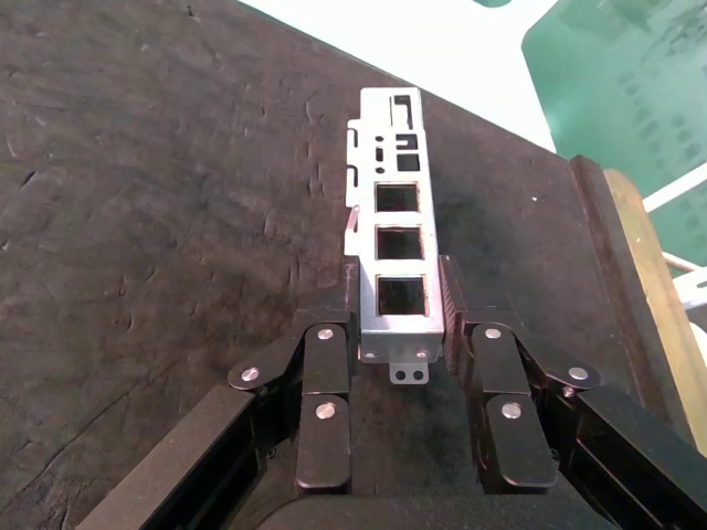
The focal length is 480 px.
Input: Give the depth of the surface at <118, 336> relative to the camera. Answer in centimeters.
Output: About 13 cm.
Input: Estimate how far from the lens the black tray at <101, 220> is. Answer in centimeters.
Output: About 14 cm.
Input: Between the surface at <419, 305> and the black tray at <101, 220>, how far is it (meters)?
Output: About 0.10 m.
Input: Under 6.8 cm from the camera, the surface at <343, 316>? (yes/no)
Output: No.
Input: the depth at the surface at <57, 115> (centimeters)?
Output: About 15 cm.
